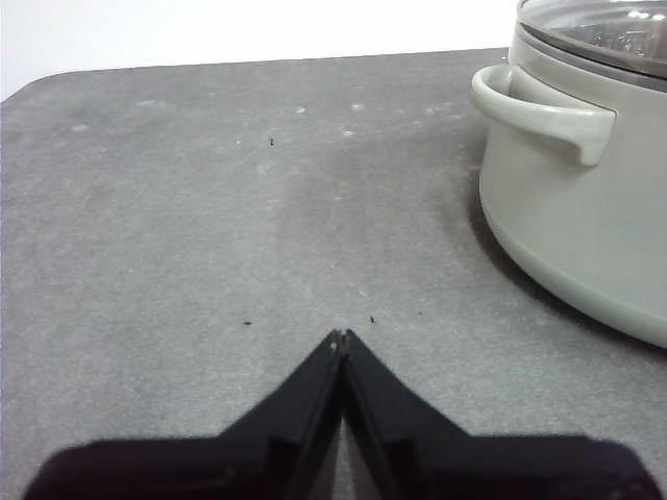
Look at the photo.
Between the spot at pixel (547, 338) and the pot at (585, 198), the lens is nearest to the pot at (585, 198).
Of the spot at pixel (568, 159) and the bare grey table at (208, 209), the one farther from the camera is the bare grey table at (208, 209).
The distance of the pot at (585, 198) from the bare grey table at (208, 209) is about 27 centimetres.
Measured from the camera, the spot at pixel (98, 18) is 65 centimetres away.
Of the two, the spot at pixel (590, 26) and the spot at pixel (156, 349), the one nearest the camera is the spot at pixel (156, 349).
